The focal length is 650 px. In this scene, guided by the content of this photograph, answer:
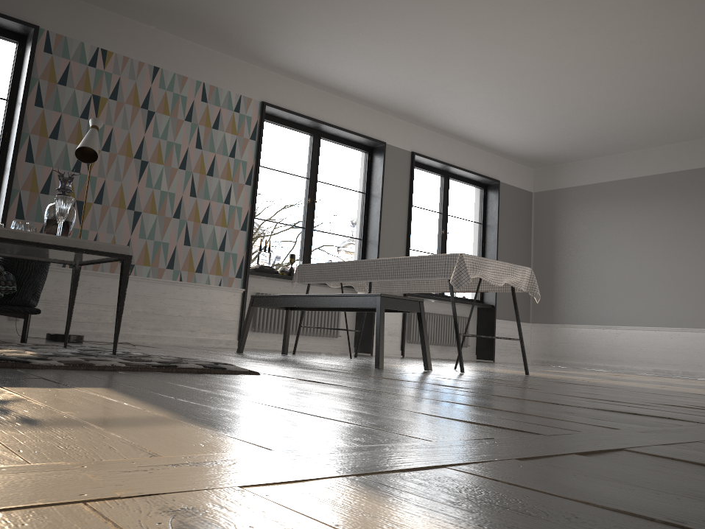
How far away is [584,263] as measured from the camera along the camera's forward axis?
9.33m

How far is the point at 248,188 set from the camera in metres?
6.81

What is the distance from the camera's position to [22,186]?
5400 millimetres

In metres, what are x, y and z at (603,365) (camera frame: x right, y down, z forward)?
(3.39, 1.35, 8.92)

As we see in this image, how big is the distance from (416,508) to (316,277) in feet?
16.1

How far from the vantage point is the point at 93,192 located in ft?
18.9

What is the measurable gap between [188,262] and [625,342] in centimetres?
584

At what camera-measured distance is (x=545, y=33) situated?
18.9 feet

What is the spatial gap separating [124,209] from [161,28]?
5.95ft

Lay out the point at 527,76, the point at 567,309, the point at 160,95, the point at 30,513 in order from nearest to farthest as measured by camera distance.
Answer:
the point at 30,513
the point at 160,95
the point at 527,76
the point at 567,309

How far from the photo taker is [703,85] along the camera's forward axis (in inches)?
261

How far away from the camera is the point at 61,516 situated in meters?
0.55

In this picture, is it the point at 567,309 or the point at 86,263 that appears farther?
the point at 567,309

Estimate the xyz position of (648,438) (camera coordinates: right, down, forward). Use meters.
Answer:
(0.62, 0.36, 1.39)

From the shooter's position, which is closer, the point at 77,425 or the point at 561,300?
the point at 77,425

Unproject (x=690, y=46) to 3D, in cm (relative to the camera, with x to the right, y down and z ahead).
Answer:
(307, -198, 580)

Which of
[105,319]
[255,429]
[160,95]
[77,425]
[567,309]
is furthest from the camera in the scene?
[567,309]

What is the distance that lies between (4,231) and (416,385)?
1.77 metres

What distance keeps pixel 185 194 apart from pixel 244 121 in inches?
42.1

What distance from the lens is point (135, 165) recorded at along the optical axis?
6024 millimetres

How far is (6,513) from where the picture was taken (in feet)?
1.79

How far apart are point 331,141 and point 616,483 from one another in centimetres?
723

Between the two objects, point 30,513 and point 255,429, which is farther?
point 255,429
